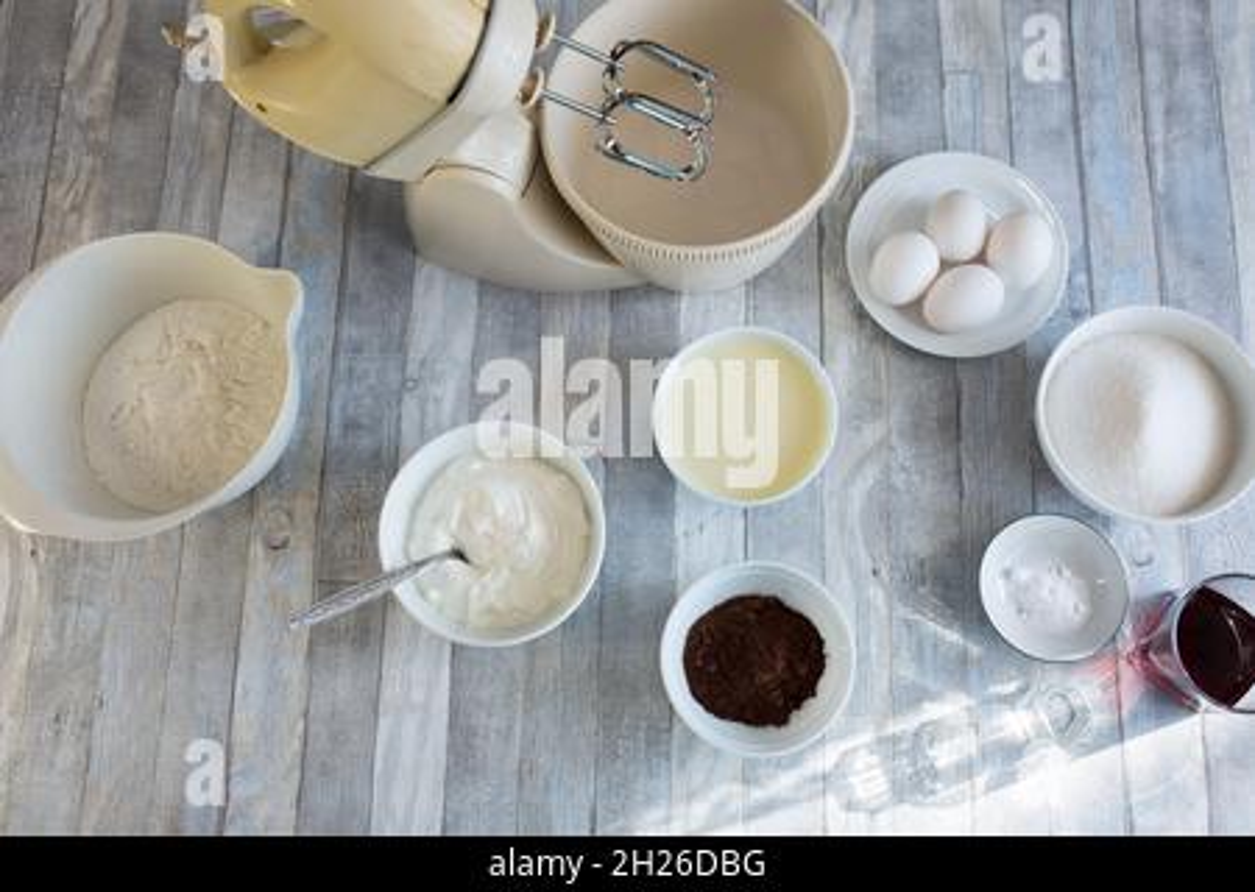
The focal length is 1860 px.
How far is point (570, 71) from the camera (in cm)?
114.5
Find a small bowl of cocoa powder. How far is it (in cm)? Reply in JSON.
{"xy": [757, 659], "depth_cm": 111.6}
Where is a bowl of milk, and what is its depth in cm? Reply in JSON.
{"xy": [746, 416], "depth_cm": 116.9}
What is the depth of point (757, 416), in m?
1.169
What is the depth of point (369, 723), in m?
1.155
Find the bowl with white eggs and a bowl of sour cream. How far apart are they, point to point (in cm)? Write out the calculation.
Bowl with white eggs: pixel (957, 255), depth ≈ 116.4 cm
Bowl of sour cream: pixel (495, 533), depth ≈ 112.4 cm
Offset across the image ≈ 33.5 cm
Depth offset = 116.4 - 112.4 = 4.0 cm
Total distance = √(offset across the image² + depth offset²) = √(33.5² + 4.0²) = 33.7 cm
